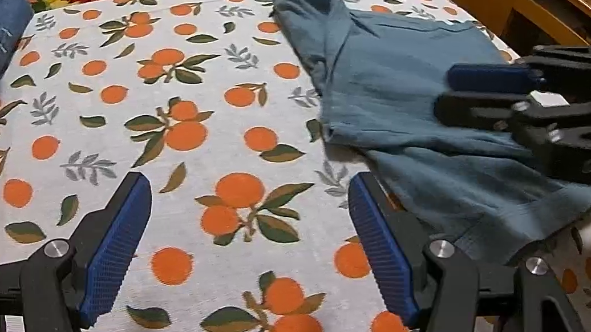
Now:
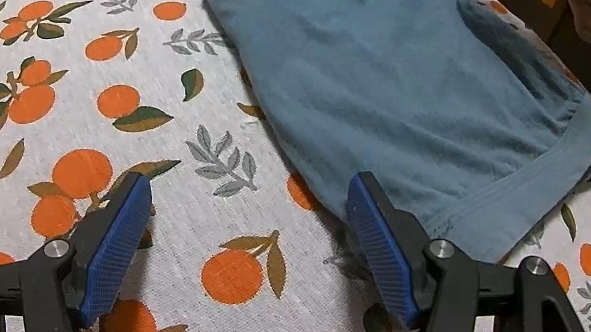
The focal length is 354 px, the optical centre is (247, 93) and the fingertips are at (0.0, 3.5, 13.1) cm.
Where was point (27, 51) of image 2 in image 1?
[170, 92]
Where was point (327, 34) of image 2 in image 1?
[402, 95]
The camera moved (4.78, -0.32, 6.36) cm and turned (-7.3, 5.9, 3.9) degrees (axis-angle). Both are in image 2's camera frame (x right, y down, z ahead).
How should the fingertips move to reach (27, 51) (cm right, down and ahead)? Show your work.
Match in image 1: (170, 92)
Lens distortion: too large to triangulate
Estimated depth: about 17.8 cm
Right of the camera: about -13.0 cm
Down from the camera: about -2.5 cm
Offset = (right, down, depth) - fingertips = (-13.0, -2.5, 17.8) - (0.0, 3.5, 13.1) = (-13.0, -6.0, 4.7) cm
Would the fingertips close on that exact spot? no
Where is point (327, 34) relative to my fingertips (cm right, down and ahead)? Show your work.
Match in image 1: (402, 95)
Lens distortion: too large to triangulate
Estimated depth: about 18.4 cm
Right of the camera: about 4.3 cm
Down from the camera: about -3.2 cm
Offset = (right, down, depth) - fingertips = (4.3, -3.2, 18.4) - (0.0, 3.5, 13.1) = (4.3, -6.7, 5.3) cm
Would the fingertips close on that exact spot? no
